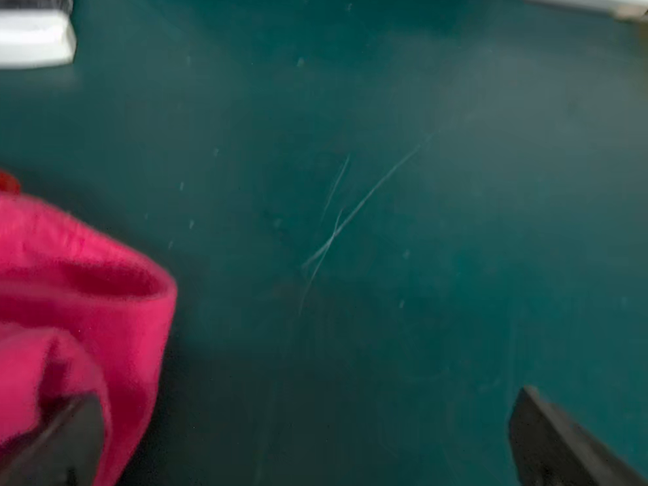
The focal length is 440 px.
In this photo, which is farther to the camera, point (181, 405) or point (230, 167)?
point (230, 167)

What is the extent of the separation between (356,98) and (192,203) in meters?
0.095

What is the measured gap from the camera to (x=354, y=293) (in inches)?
6.53

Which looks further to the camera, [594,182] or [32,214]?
[594,182]

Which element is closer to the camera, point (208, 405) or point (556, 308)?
point (208, 405)

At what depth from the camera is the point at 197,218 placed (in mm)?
170

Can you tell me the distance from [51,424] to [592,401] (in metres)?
0.162

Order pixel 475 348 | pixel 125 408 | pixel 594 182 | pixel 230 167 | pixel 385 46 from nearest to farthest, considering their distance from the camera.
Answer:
pixel 125 408, pixel 475 348, pixel 230 167, pixel 594 182, pixel 385 46

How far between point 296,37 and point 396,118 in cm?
7.2

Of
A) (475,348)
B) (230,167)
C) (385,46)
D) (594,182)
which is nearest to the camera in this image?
(475,348)

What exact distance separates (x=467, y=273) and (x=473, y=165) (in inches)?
2.12

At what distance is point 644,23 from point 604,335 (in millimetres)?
228

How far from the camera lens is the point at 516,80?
23.6 centimetres

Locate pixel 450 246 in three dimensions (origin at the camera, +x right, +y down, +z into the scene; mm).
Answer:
(51, 0, 181)

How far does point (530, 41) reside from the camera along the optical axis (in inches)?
10.08

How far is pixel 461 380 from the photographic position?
157 mm

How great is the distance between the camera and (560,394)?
16.0 centimetres

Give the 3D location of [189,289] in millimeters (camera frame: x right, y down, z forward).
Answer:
(-48, 14, 157)

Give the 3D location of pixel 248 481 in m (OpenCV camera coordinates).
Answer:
(-0.022, 0.062, 0.134)

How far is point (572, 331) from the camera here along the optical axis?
172 mm

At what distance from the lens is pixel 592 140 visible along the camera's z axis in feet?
0.729

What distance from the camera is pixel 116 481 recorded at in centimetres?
12.9

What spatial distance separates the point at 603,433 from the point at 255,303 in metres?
0.122
